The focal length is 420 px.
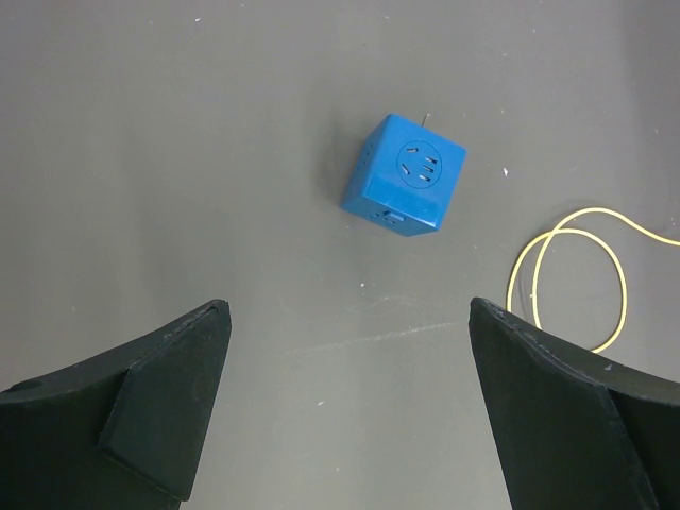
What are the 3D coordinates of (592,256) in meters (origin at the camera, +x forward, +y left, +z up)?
(0.365, -0.219, -0.001)

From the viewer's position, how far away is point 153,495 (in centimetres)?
9.3

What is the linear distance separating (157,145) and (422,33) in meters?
0.223

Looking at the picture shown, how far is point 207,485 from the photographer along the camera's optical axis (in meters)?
0.287

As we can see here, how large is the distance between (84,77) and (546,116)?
36.0 cm

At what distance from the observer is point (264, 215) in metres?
0.300

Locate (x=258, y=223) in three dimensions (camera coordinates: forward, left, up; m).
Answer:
(0.299, 0.062, 0.023)

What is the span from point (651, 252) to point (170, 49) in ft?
1.445

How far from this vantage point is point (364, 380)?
31.5cm

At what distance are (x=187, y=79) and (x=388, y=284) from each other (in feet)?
0.682

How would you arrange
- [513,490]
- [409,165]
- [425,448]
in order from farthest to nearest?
[425,448], [409,165], [513,490]

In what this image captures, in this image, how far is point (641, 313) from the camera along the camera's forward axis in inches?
14.81

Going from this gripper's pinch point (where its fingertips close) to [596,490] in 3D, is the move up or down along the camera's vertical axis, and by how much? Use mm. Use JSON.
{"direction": "down", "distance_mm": 23}

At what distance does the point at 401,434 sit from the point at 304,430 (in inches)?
2.99

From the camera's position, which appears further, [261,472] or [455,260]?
[455,260]

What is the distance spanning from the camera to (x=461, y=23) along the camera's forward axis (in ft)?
1.118

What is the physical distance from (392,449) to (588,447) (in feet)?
0.886

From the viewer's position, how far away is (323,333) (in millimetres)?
308

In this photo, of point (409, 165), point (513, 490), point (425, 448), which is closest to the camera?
point (513, 490)

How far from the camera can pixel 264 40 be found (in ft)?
0.994

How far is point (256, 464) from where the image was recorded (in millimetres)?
295

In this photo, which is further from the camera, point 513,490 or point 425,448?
point 425,448

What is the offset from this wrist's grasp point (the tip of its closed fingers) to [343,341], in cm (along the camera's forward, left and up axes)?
(16.2, 0.2, -4.5)

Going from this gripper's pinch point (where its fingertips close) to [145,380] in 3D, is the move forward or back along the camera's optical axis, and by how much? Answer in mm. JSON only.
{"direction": "back", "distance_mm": 60}

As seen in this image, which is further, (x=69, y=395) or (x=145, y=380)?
(x=145, y=380)

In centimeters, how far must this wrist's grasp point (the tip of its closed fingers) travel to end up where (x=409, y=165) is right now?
14.4

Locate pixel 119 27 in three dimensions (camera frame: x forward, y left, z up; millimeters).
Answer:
(281, 155, 157)
